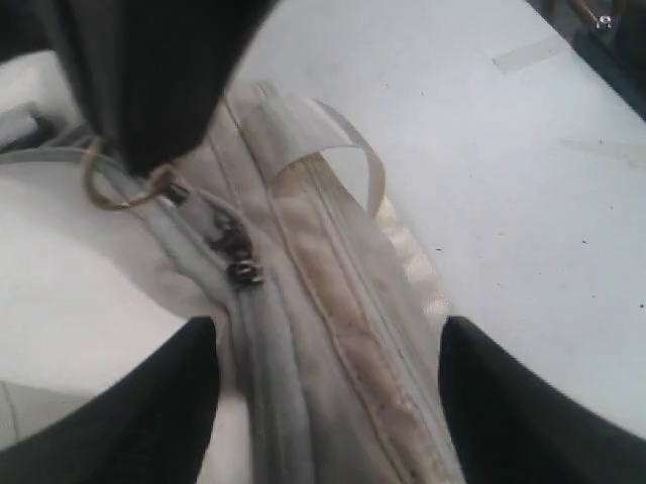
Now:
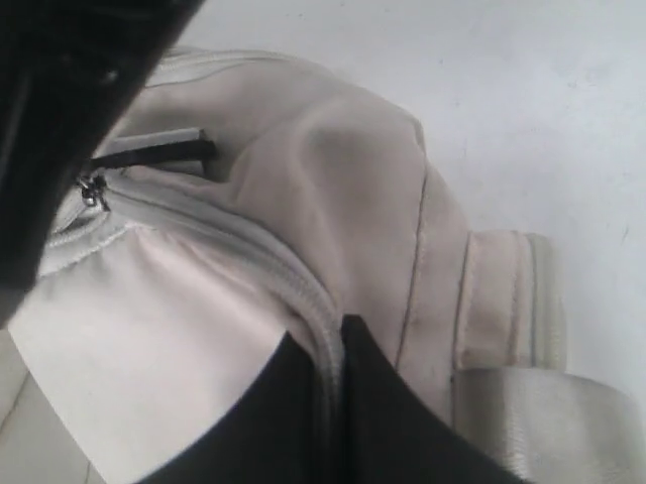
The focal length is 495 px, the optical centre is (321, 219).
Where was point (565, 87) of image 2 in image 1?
[326, 71]
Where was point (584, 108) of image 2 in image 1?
[342, 81]
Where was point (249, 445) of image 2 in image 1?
on the gripper
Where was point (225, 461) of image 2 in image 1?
on the gripper
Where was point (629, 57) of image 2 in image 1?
[365, 38]
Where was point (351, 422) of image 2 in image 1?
on the gripper
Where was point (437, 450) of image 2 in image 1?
on the gripper
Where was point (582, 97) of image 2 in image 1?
[339, 74]
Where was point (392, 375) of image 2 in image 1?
on the gripper
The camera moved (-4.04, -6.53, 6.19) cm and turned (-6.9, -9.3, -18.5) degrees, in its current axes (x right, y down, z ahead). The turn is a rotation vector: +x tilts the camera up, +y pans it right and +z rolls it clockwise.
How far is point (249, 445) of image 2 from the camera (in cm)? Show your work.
Match in image 1: it moves with the camera, so can't triangulate
Depth ≈ 6.8 cm
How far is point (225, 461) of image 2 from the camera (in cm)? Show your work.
Match in image 1: it moves with the camera, so can't triangulate
Depth ≈ 6.3 cm
